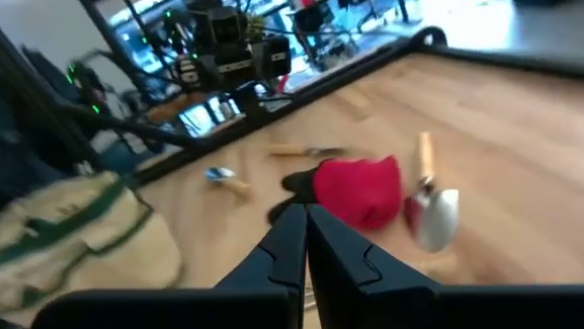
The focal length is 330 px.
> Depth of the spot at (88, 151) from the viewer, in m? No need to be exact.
roughly 0.68m
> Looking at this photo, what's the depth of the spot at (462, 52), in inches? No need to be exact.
roughly 22in
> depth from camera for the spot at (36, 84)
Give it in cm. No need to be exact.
roughly 61cm
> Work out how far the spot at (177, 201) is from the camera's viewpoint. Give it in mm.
roughly 582mm
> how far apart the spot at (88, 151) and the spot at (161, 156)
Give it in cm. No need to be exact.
roughly 16cm
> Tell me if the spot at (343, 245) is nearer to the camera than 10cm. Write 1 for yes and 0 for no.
1
